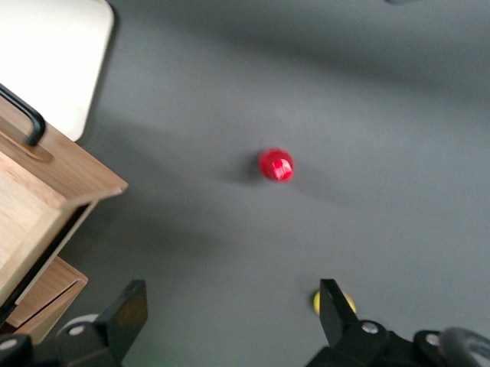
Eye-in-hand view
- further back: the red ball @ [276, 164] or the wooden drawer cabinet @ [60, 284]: the wooden drawer cabinet
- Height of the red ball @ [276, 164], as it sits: 187 millimeters
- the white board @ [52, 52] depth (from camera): 534 millimeters
